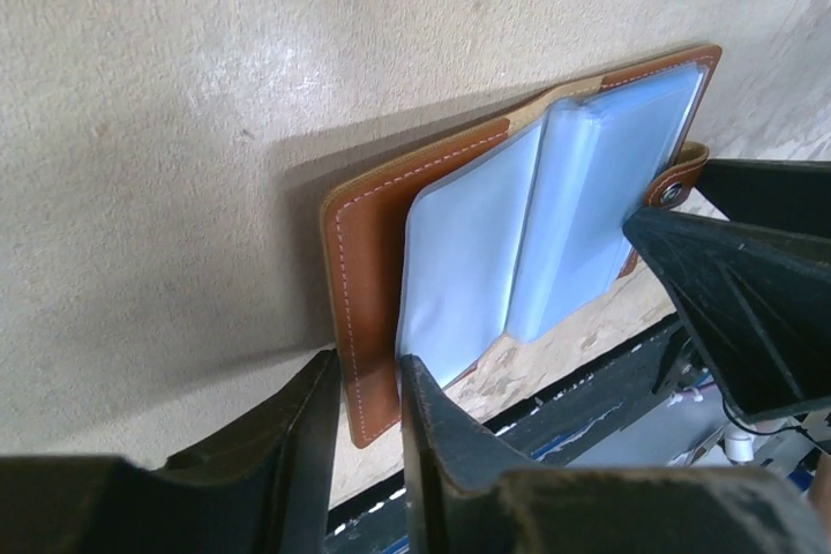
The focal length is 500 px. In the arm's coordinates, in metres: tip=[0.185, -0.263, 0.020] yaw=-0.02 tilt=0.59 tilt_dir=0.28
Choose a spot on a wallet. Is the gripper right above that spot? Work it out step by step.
Wallet: at (472, 251)
Going straight down, the gripper lands at: (370, 362)
Gap right in the picture ≈ 0.035 m
Gap up in the picture ≈ 0.028 m
Picture right, in the arm's axes = (cos(yaw), sin(yaw)) = (cos(-0.02), sin(-0.02)) = (1.000, -0.020)
Picture up, in the arm's axes = (-sin(yaw), cos(yaw)) = (0.020, 1.000)
Move = gap right · picture right + gap up · picture up = 0.035 · (1.000, -0.020) + 0.028 · (0.020, 1.000) = (0.036, 0.027) m
Target = tip + move = (0.185, -0.263) + (0.036, 0.027) = (0.221, -0.236) m
Length of the move = √(0.036² + 0.027²) = 0.045 m
Lined up (within 0.02 m)? 0.045 ≥ 0.02, so no
